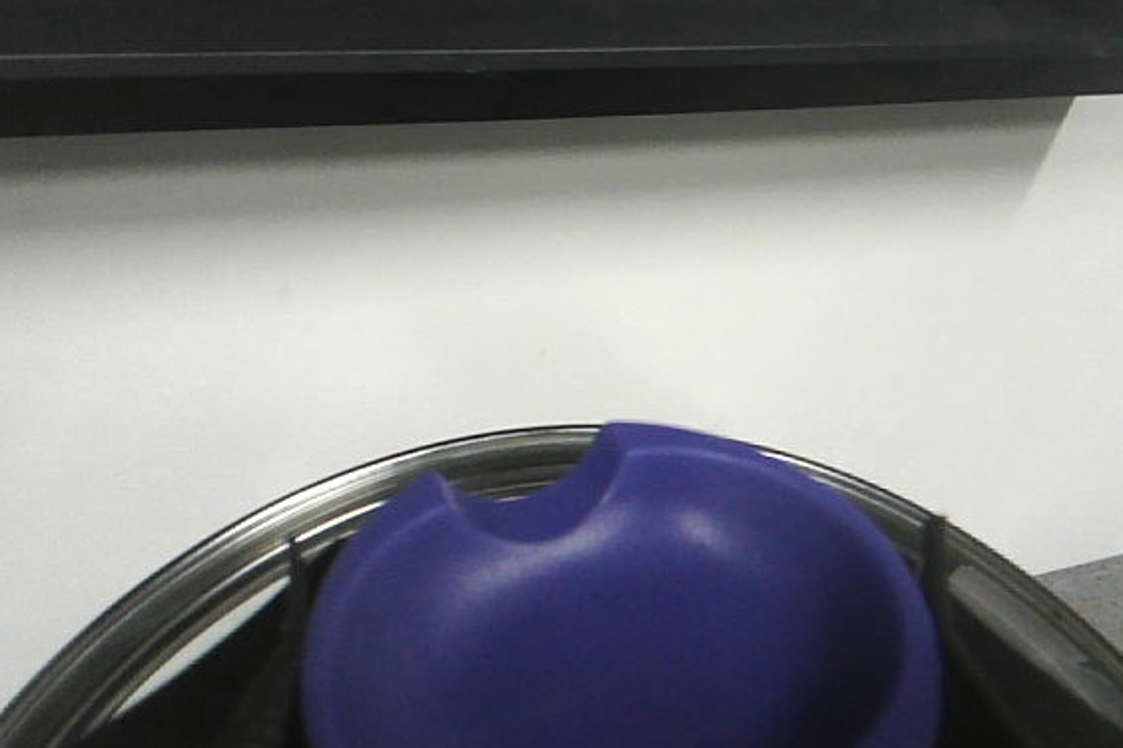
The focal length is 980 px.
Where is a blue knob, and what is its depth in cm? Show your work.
Position in the image: (671, 651)
Edges: (308, 637), (934, 637)
Span in the image = 934 - 308 = 626 px
Real span ≈ 5.3 cm
Distance = focal length · real span / span in the image = 980 · 5.3 / 626 = 8.3 cm
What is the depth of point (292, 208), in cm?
36.6
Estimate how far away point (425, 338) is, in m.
0.405
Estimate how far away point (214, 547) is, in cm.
16.5
